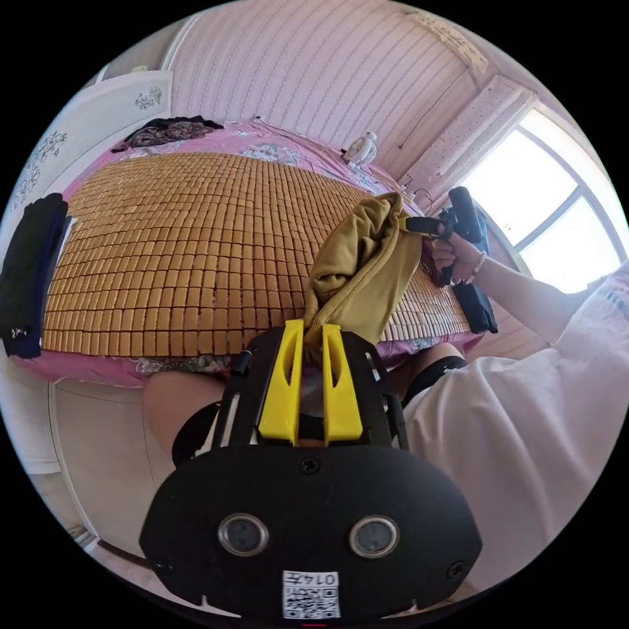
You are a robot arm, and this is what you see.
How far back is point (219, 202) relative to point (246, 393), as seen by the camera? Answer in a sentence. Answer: Point (219, 202) sits 31.8 cm further back.
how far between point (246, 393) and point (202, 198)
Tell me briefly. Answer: Roughly 54.0 cm.
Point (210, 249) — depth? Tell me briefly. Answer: About 31.8 cm from the camera.
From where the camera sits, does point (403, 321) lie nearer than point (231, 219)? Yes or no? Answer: no
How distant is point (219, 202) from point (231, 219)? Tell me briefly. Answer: Approximately 9.0 cm.
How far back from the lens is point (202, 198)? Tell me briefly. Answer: About 37.0 cm from the camera.
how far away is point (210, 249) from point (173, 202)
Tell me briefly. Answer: 22.7 cm or so.
